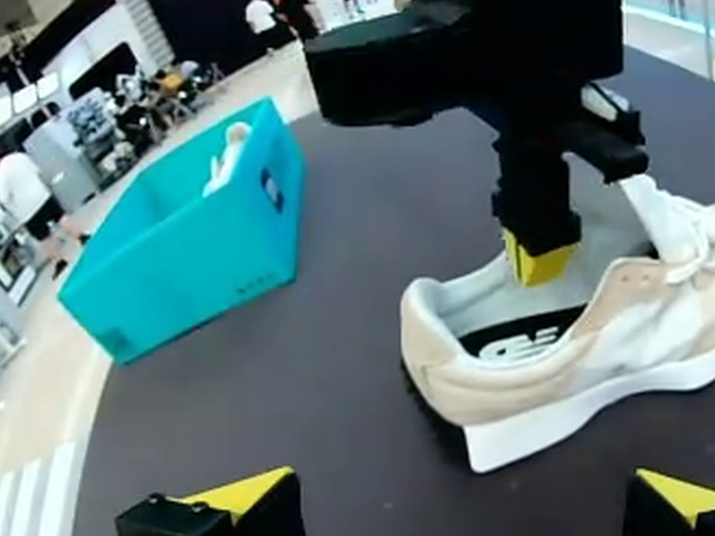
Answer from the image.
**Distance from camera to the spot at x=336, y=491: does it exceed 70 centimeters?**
No

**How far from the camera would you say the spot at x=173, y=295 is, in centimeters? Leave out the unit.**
52

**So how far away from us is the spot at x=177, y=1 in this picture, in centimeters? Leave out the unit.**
598

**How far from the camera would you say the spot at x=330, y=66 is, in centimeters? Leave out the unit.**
14

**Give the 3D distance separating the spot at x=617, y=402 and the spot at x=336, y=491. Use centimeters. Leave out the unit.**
20

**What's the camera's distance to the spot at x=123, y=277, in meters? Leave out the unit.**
0.50

